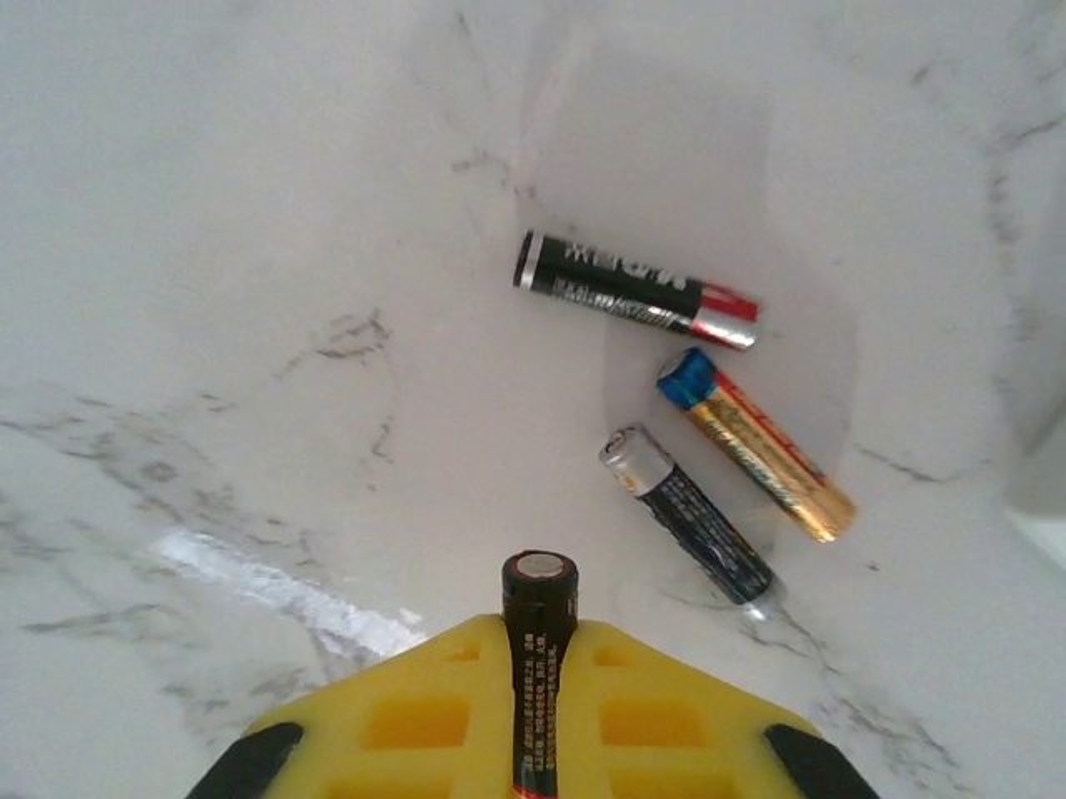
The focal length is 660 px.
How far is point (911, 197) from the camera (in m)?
0.116
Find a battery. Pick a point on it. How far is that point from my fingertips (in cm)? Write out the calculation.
Where the fingertips would meet: pixel (536, 657), depth ≈ 9.3 cm
Battery: pixel (557, 267), depth ≈ 10.7 cm
Ahead = object depth − fingertip depth = 10.7 − 9.3 = 1.4 cm
Right of the fingertips ≈ 0.3 cm
Down from the fingertips ≈ -5.8 cm
Straight-line distance = √(ahead² + right² + down²) = √(1.4² + 0.3² + (-5.8)²) = 6.0 cm
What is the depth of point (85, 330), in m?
0.116
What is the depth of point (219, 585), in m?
0.124
